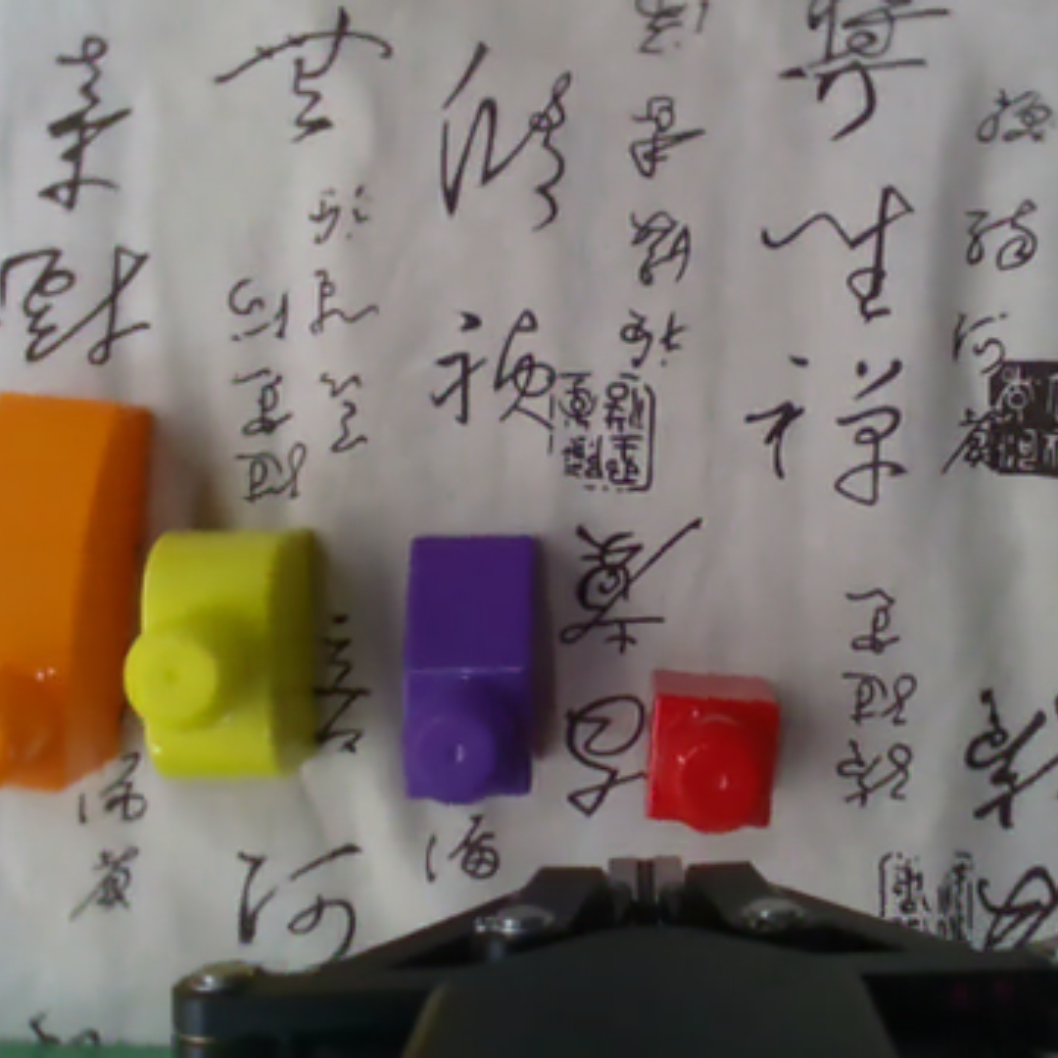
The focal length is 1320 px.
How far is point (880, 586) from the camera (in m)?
0.35
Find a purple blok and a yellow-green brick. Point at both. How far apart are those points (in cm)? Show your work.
Purple blok: pixel (468, 721), depth ≈ 30.0 cm
Yellow-green brick: pixel (221, 662), depth ≈ 29.9 cm
Difference across the image ≈ 5.7 cm
Depth difference = 30.0 - 29.9 = 0.1 cm
Straight-line distance = √(difference across the image² + depth difference²) = √(5.7² + 0.1²) = 5.7 cm
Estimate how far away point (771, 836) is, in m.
0.36
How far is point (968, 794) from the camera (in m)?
0.36
